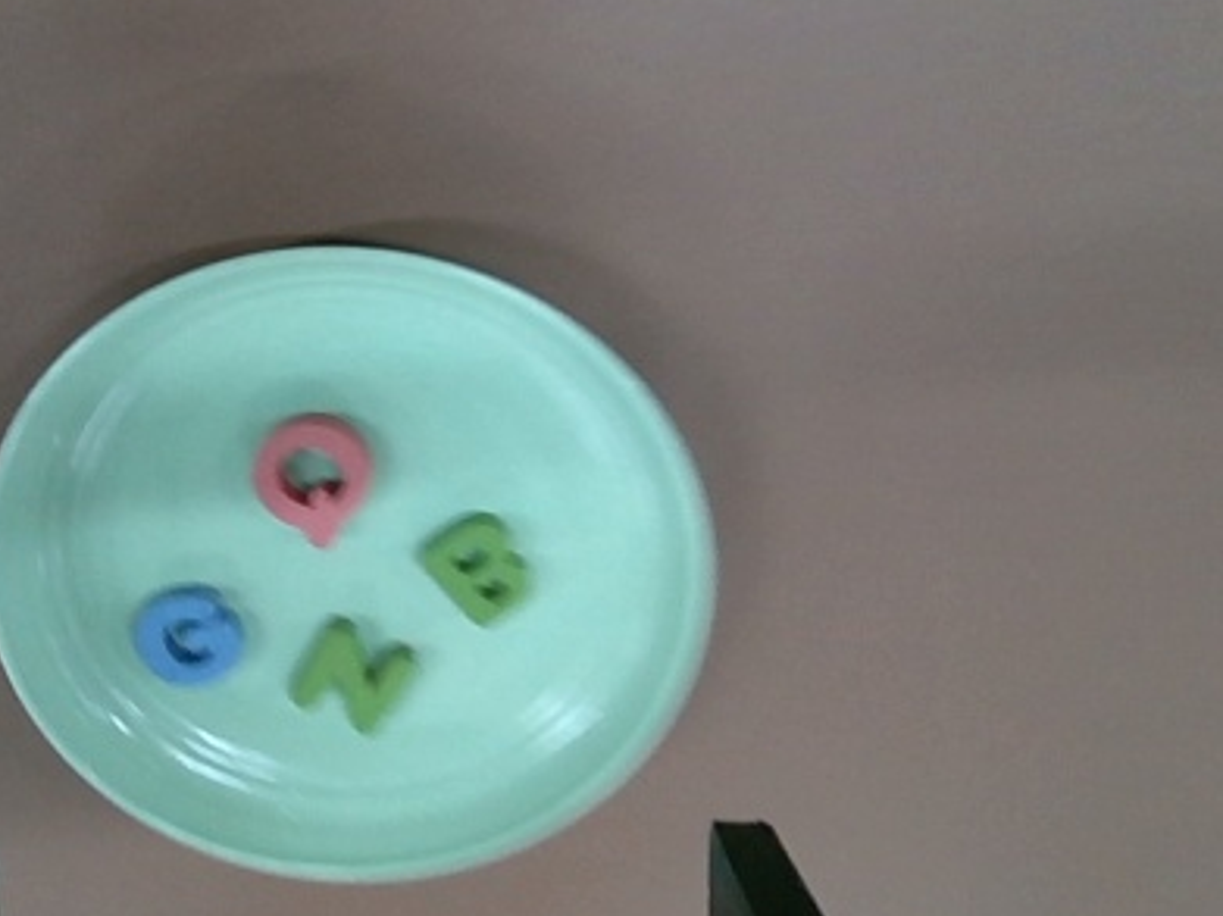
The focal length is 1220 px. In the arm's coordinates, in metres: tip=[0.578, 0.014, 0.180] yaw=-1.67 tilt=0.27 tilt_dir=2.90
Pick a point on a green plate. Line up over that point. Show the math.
Green plate: pixel (492, 407)
Going straight down, the gripper lands at: (411, 377)
Error right in the image: about 0.022 m
Error up in the image: about -0.009 m
Image right, in the arm's axes = (cos(yaw), sin(yaw)) = (cos(-1.67), sin(-1.67)) = (-0.099, -0.995)
Image up, in the arm's axes = (-sin(yaw), cos(yaw)) = (0.995, -0.099)
Move = error right * image right + error up * image up = 0.022 * (-0.099, -0.995) + (-0.009) * (0.995, -0.099) = (-0.011, -0.021) m
Target = tip + move = (0.578, 0.014) + (-0.011, -0.021) = (0.567, -0.007) m
Distance to move = sqrt((-0.011)^2 + (-0.021)^2) = 0.024 m
Lined up before the move (within 0.02 m)? 0.024 >= 0.02, so no
